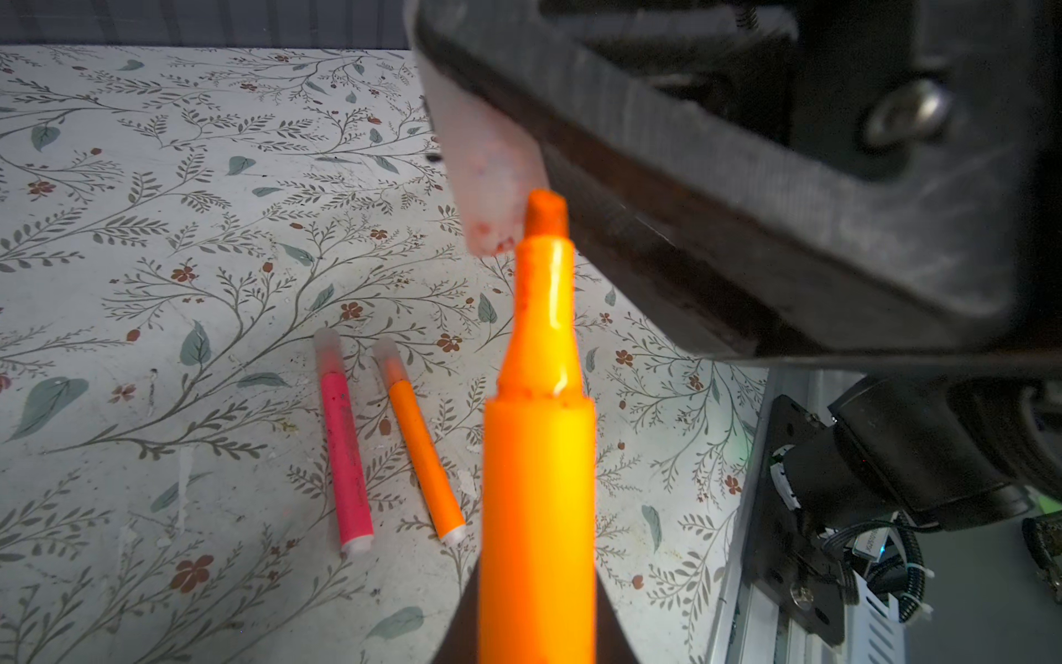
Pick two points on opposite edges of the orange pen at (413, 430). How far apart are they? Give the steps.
Physical span ≈ 13.6 cm
Opposite edges: (378, 340), (457, 542)
Span in pixels = √((457 - 378)² + (542 - 340)²) = 217 px
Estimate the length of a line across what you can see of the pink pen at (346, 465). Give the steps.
Physical span ≈ 13.5 cm
Opposite edges: (328, 327), (358, 553)
Span in pixels = √((358 - 328)² + (553 - 327)²) = 228 px
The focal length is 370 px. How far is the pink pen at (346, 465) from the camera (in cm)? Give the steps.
Distance from the camera = focal length × physical span / span in pixels = 370 × 13.5 / 228 = 21.9 cm
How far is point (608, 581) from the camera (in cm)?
22.7
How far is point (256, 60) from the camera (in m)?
0.445
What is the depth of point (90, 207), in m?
0.258
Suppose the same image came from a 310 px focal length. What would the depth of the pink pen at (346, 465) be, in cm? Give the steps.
Distance from the camera = focal length × physical span / span in pixels = 310 × 13.5 / 228 = 18.4 cm
